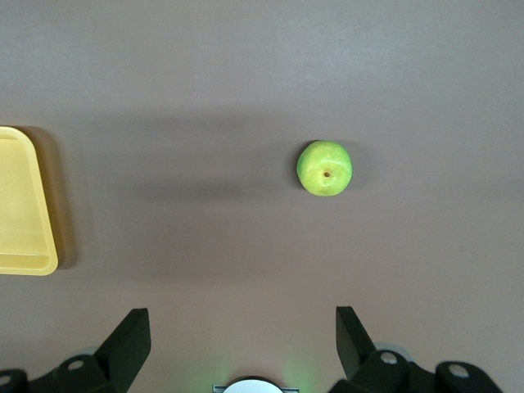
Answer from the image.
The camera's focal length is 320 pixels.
[request] teleop here, will the apple fit between the pads at 100 millimeters open?
[reply] Yes
[request] Of the two, the tray and the apple, which one is farther back?
[reply] tray
